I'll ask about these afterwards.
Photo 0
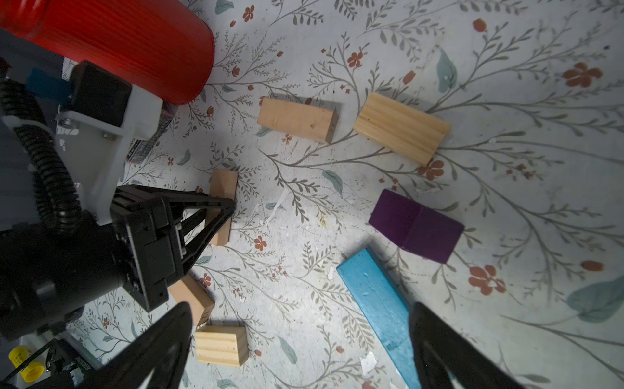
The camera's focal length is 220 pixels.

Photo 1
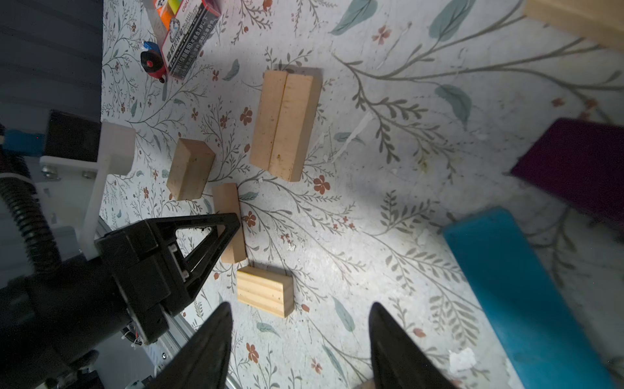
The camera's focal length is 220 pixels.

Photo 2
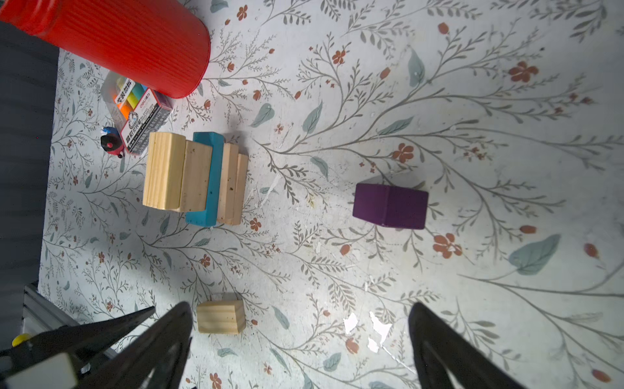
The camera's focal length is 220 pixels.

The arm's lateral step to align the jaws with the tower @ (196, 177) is 9.4 cm to the left.
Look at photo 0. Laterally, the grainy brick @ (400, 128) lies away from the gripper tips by 7.4 cm to the right.
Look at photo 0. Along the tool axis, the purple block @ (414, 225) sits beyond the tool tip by 5.0 cm.
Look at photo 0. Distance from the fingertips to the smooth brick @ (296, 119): 14.9 cm.
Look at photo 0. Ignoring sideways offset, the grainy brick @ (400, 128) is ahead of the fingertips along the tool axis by 9.7 cm.
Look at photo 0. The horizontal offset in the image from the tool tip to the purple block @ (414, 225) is 7.3 cm to the right.
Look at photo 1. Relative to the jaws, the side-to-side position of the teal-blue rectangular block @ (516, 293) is 10.3 cm to the right.
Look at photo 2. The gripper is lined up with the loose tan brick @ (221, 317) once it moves 8.6 cm to the left and 14.0 cm down.
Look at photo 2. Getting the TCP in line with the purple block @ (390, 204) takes 6.8 cm to the right and 0.6 cm up.
